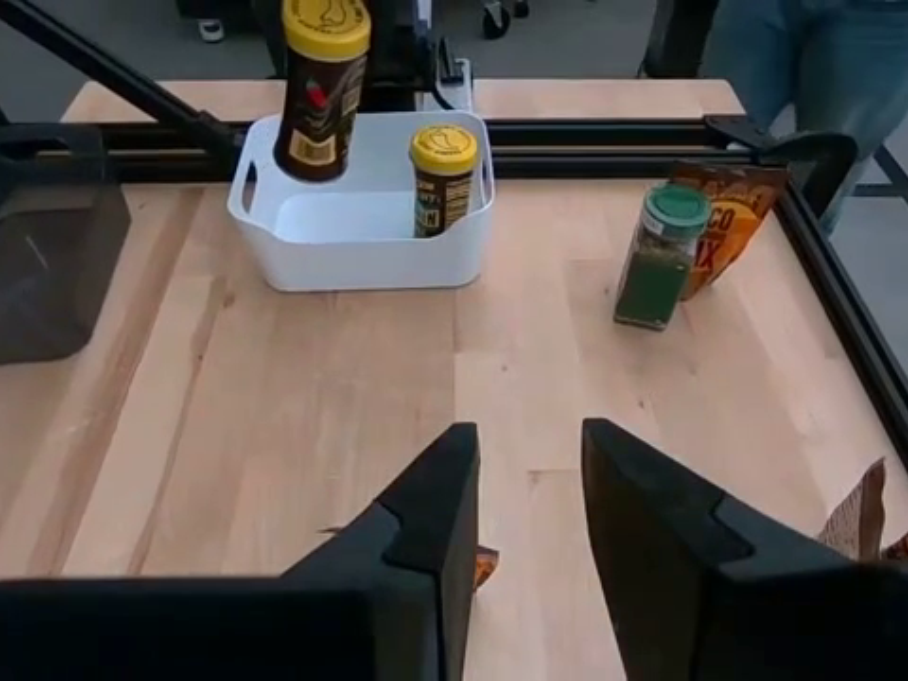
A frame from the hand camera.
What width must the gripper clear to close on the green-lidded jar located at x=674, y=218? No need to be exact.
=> 4 centimetres
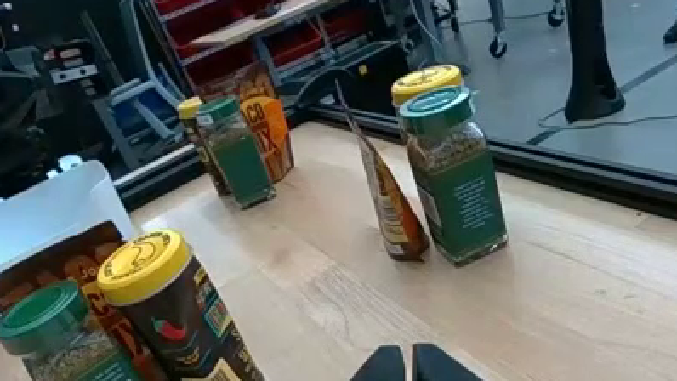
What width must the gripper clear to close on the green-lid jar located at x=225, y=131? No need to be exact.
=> 4 centimetres
